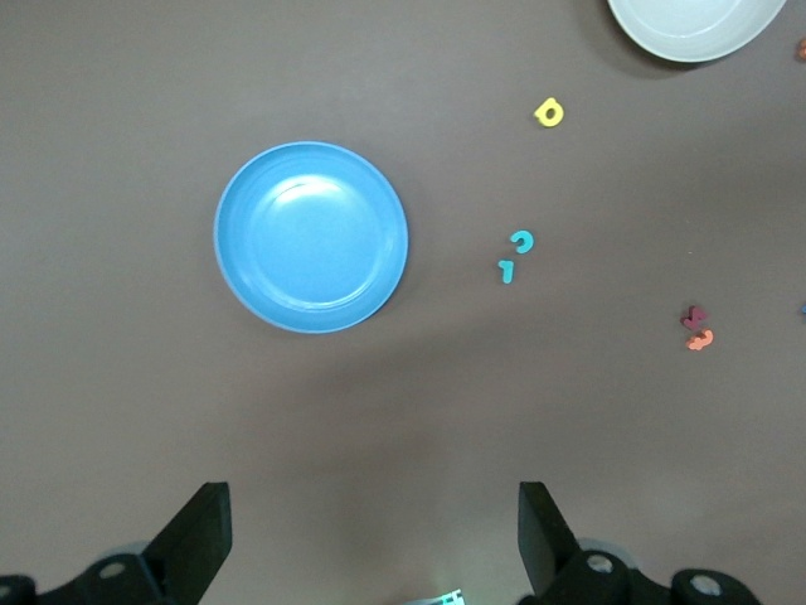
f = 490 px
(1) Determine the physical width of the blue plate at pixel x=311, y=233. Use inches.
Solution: ~7.8 inches
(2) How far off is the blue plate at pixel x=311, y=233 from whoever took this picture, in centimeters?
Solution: ~52.1 centimeters
